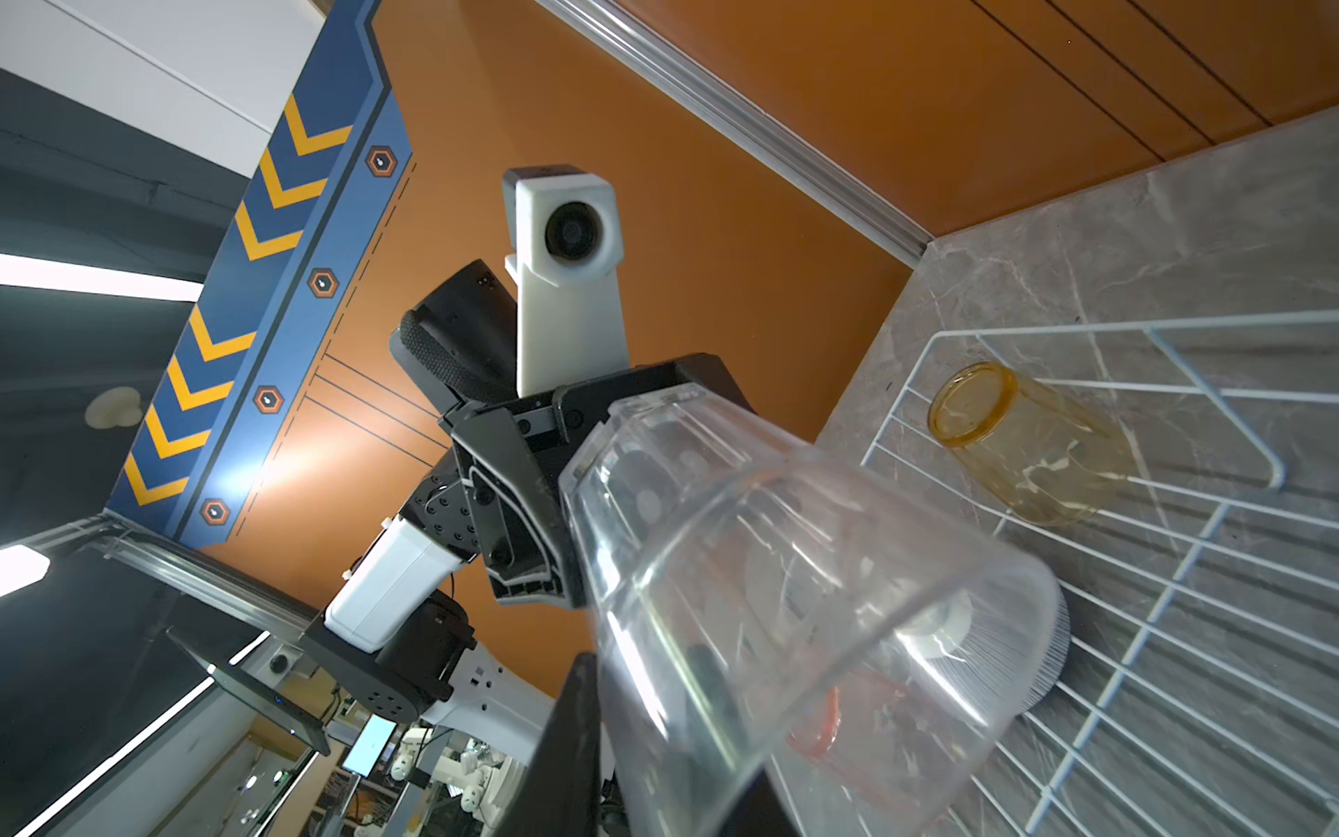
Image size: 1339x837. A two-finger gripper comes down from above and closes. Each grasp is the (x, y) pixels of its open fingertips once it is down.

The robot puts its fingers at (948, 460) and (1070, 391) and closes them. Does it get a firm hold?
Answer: Yes

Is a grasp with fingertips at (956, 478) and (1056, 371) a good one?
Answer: Yes

